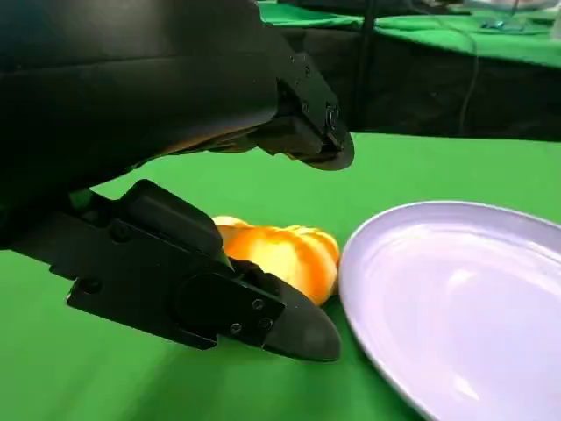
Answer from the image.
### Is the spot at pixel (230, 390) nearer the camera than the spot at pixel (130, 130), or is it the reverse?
the spot at pixel (130, 130)

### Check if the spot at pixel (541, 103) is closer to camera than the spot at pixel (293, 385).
no

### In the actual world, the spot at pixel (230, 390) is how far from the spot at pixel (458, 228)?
about 21 centimeters

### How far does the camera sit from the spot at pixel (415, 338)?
about 20 centimeters

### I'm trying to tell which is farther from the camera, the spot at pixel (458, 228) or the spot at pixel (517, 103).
the spot at pixel (517, 103)

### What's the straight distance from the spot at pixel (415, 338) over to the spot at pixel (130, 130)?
about 19 centimeters

